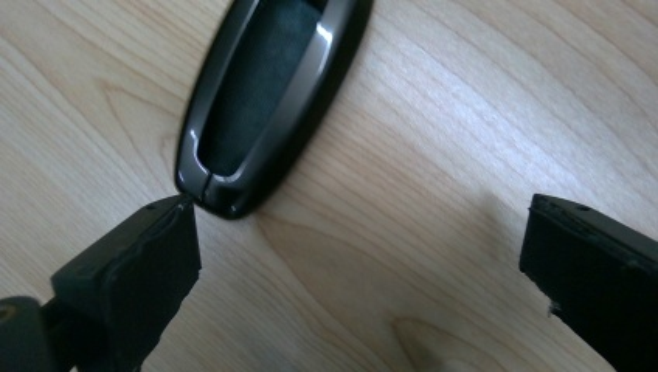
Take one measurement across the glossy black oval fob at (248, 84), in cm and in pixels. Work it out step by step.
Physical size ≈ 3.6 cm
Edge pixels: (205, 63), (319, 120)
Size in the image = √((319 - 205)² + (120 - 63)²) = 127 px
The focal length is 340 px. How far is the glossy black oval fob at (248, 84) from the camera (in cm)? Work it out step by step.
Depth = focal length × physical size / size in the image = 340 × 3.6 / 127 = 9.6 cm
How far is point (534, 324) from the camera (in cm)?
10.7
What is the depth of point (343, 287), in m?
0.113
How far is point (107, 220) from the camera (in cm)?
12.0
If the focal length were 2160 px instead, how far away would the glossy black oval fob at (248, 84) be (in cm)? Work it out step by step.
Depth = focal length × physical size / size in the image = 2160 × 3.6 / 127 = 61.2 cm
